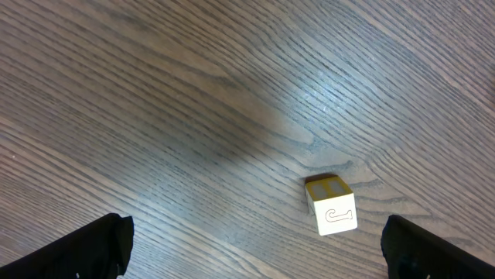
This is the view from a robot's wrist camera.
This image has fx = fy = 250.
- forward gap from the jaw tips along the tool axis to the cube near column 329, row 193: 0.080 metres
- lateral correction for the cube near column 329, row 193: Right
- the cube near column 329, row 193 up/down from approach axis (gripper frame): 0.046 metres down
